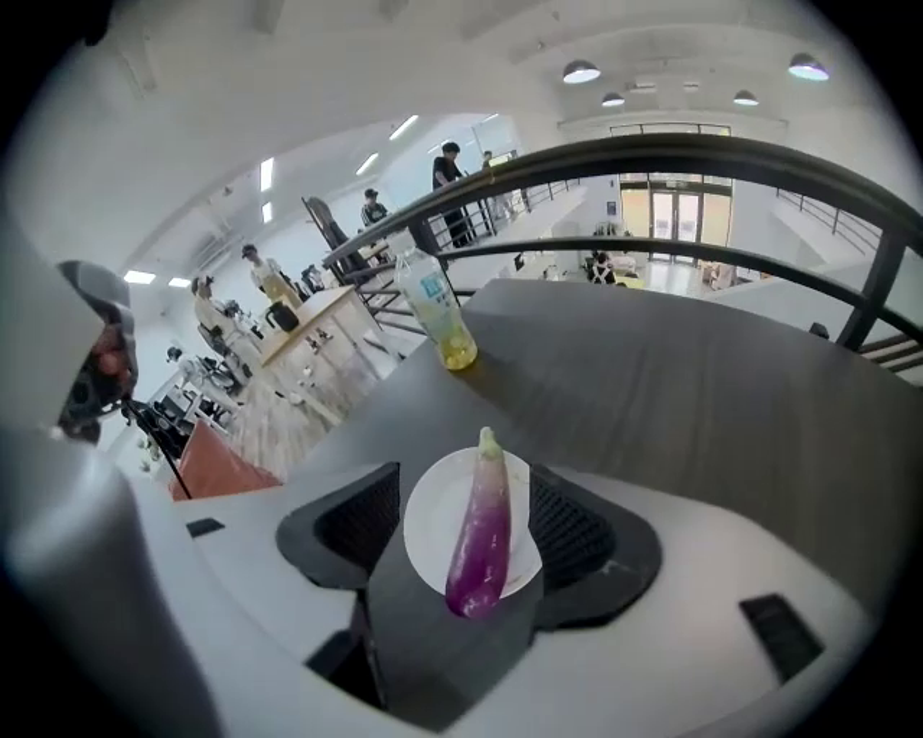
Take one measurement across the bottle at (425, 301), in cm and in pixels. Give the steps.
Physical span ≈ 6.2 cm
Edge pixels: (410, 309), (452, 290)
Span in the image = √((452 − 410)² + (309 − 290)²) = 46 px
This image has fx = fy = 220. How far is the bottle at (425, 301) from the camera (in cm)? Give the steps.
Distance from the camera = focal length × physical span ÷ span in the image = 220 × 6.2 ÷ 46 = 29.7 cm
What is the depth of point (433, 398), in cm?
33.1
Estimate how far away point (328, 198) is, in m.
4.023
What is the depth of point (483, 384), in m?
0.315
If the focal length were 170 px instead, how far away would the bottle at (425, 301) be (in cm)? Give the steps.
Distance from the camera = focal length × physical span ÷ span in the image = 170 × 6.2 ÷ 46 = 22.9 cm
